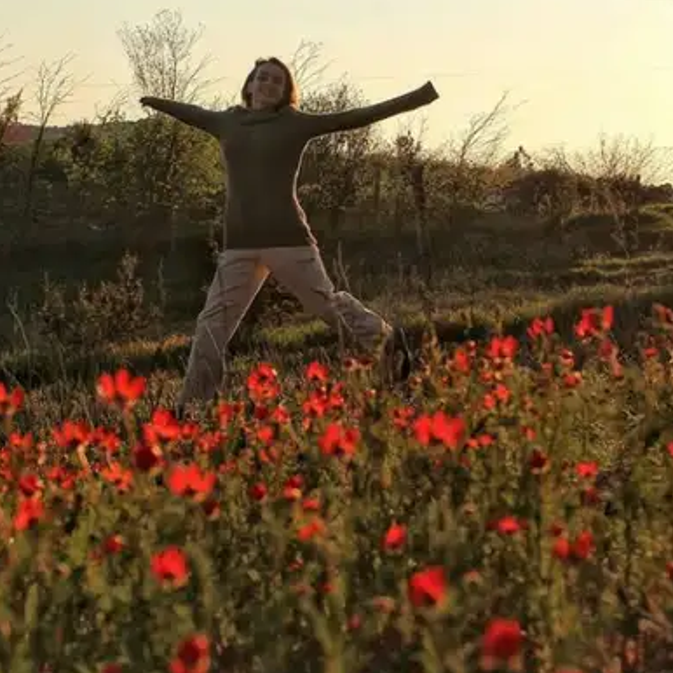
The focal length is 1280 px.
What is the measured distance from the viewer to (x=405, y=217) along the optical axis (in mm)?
29821

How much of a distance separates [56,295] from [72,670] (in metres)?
13.0

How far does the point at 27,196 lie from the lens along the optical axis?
3055 centimetres

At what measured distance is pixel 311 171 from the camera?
3060 centimetres

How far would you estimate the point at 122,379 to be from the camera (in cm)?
300

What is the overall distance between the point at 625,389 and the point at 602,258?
768 inches

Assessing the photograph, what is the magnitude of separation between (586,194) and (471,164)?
10.6 feet

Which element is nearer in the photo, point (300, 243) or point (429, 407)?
point (429, 407)

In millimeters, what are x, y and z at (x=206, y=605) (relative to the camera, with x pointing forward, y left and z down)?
(2503, 253, 523)

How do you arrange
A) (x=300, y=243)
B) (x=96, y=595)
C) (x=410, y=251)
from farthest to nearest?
(x=410, y=251)
(x=300, y=243)
(x=96, y=595)

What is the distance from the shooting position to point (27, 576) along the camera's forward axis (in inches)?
104

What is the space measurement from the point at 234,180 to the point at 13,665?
199 inches

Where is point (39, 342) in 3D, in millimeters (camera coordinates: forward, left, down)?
(17153, 4022, 86)

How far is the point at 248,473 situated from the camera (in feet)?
11.9

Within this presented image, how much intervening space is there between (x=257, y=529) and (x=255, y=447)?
0.54 meters

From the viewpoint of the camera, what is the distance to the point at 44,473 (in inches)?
139

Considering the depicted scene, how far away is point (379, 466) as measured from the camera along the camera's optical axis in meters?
3.36

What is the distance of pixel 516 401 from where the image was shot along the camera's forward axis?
134 inches

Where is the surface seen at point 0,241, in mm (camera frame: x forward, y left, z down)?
(28796, 7662, -2163)

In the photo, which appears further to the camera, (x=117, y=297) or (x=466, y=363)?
(x=117, y=297)

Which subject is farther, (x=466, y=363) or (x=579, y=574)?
(x=466, y=363)

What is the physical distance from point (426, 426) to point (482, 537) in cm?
28

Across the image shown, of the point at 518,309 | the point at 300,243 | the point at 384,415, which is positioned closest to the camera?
the point at 384,415
